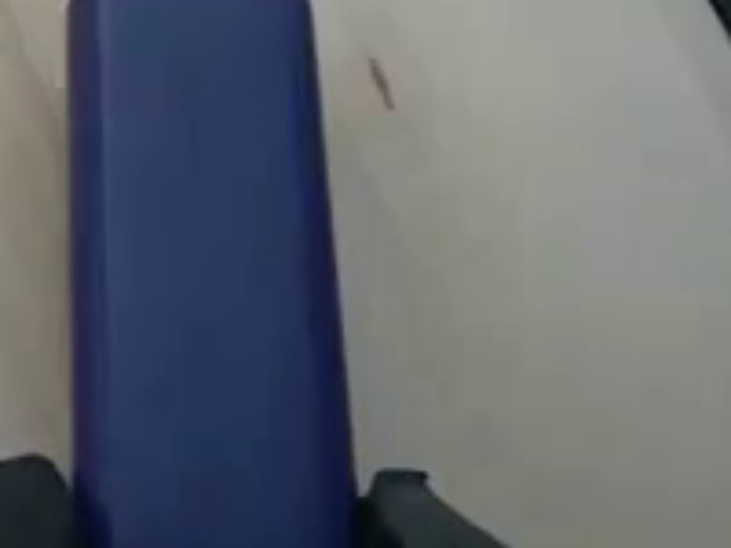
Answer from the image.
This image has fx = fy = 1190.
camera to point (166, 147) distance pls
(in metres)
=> about 0.105 m
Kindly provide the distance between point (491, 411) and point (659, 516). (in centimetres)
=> about 2.0 cm
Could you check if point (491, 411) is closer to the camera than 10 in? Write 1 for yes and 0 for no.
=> 1
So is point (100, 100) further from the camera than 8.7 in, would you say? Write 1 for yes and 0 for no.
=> 0
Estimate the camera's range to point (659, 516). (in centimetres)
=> about 12.9 cm
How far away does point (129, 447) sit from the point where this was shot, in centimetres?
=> about 9.3 cm
